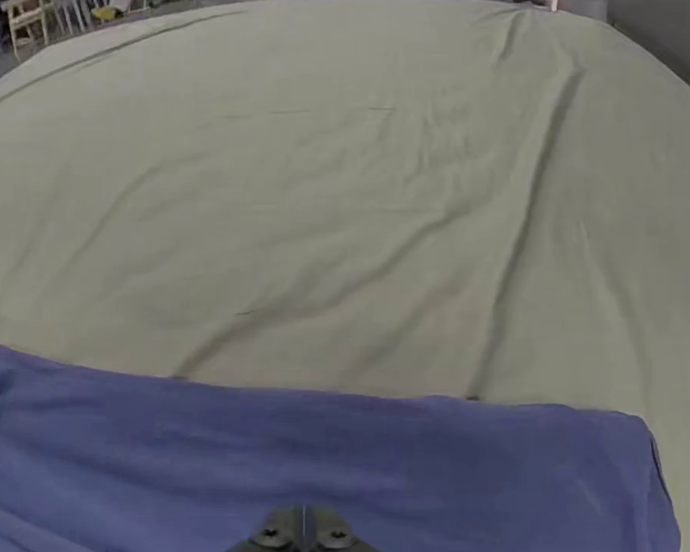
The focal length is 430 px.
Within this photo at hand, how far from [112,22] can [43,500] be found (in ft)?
17.05

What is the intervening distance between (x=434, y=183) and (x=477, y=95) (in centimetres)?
25.5

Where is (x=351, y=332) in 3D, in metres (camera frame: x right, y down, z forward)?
(0.005, 0.041, 0.315)

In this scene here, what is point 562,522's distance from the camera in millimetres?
173

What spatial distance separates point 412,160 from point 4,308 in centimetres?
46.2

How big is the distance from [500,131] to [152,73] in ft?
2.17

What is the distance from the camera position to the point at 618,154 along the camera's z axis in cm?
49.2

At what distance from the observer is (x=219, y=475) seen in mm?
232

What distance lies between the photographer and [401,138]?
0.51 meters

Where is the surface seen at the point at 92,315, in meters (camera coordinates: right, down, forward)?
(-0.221, 0.031, 0.338)

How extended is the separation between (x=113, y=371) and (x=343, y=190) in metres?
0.27

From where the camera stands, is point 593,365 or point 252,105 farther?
point 252,105

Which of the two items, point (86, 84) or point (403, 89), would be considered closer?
point (403, 89)

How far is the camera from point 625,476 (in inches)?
8.57

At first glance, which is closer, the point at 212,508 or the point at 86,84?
the point at 212,508

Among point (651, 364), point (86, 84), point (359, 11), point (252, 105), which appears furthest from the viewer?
point (359, 11)

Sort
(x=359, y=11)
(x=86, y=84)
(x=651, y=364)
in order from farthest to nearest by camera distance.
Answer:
(x=359, y=11) > (x=86, y=84) > (x=651, y=364)

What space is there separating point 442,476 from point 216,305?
215 millimetres

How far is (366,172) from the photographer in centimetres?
45.8

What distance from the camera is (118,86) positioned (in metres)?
0.74

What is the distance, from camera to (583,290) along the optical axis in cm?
33.5

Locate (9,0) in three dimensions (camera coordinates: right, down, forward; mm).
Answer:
(-3671, -3327, 3325)

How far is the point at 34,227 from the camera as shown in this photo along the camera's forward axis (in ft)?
1.44
